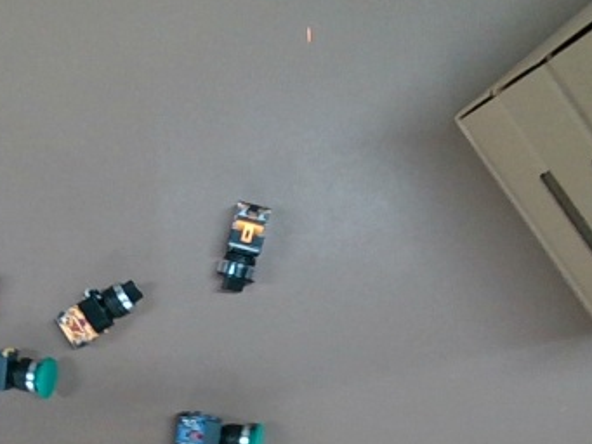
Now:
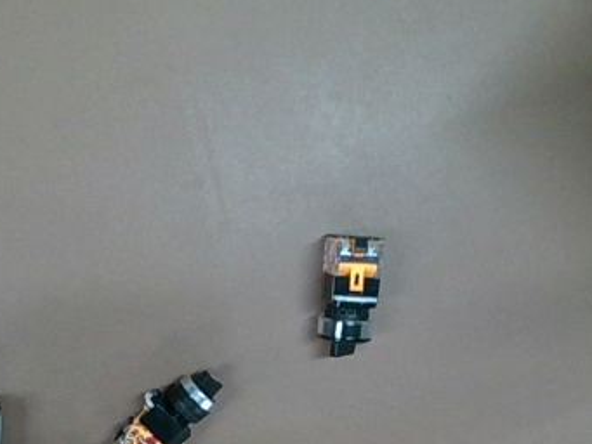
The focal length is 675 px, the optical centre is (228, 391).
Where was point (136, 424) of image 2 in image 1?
[74, 307]
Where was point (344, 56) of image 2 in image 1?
[271, 82]
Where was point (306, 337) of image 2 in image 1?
[211, 274]
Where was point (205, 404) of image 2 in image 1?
[127, 304]
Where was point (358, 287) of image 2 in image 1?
[247, 239]
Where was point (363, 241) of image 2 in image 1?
[256, 208]
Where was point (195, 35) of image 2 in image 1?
[170, 48]
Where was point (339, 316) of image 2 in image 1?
[233, 259]
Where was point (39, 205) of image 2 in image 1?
[41, 142]
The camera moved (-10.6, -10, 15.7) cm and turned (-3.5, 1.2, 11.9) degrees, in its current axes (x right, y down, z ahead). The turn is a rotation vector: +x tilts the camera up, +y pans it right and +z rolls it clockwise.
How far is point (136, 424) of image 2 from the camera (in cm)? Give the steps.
Match in image 1: (74, 307)
Lens distortion: small
Without the rotation = (74, 307) rotated by (3.5, -1.2, -11.9) degrees = (39, 300)
Parallax in y = 300 − 424 = -124 px
Pixels from centre = 300 − 391 = -91 px
Depth = (focal length × move down − pixels from centre × move ahead) / parallax = (675 × (-10) − (-91) × 15.7) / (-124) = (-6750 − (-1428.7)) / (-124) = -5321.3 / (-124) = 42.9 cm
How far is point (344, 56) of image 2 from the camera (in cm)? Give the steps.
Match in image 1: (271, 82)
Lens distortion: small
Without the rotation = (271, 82) rotated by (3.5, -1.2, -11.9) degrees = (187, 30)
Parallax in x = 187 − 344 = -157 px
Pixels from centre = 187 − 228 = -41 px
Depth = (focal length × move right − pixels from centre × move ahead) / parallax = (675 × (-10.6) − (-41) × 15.7) / (-157) = (-7155 − (-643.7)) / (-157) = -6511.3 / (-157) = 41.5 cm
